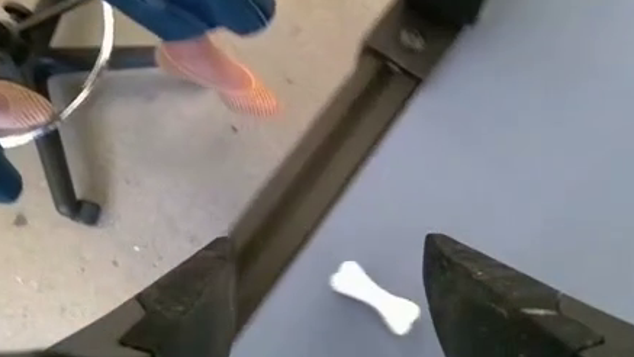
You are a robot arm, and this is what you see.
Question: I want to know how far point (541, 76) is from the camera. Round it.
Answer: Roughly 17 cm from the viewpoint.

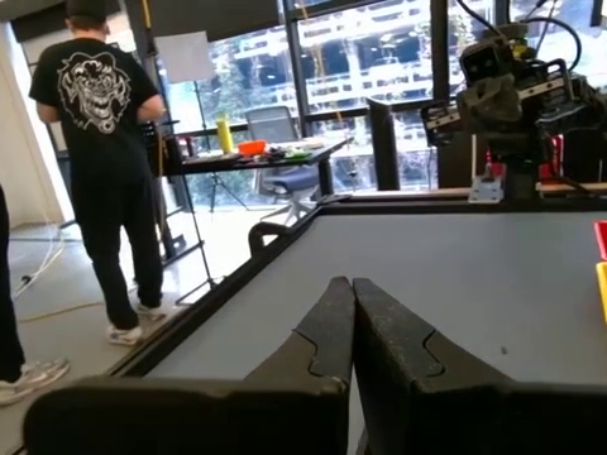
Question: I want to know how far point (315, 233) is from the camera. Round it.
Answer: Roughly 74 cm from the viewpoint.

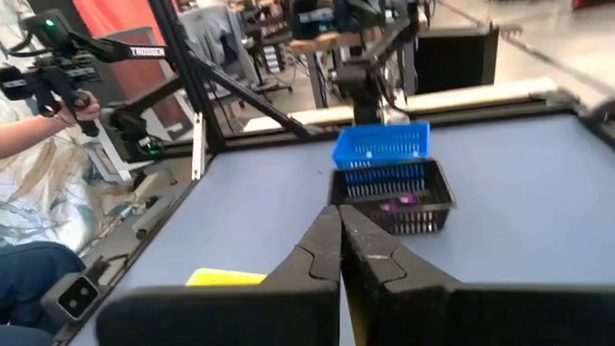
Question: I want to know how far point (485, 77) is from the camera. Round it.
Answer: Roughly 239 cm from the viewpoint.

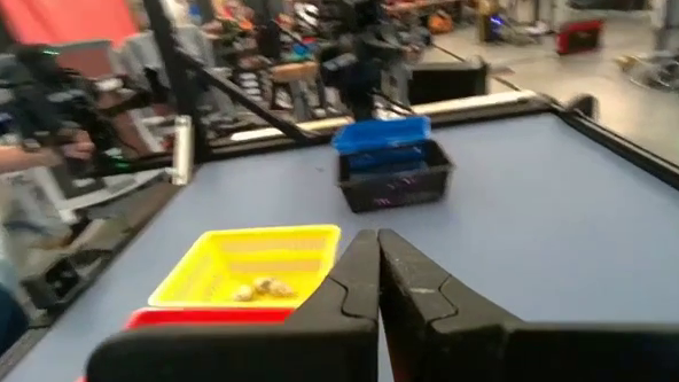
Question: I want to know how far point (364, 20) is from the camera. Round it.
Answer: Roughly 58 cm from the viewpoint.

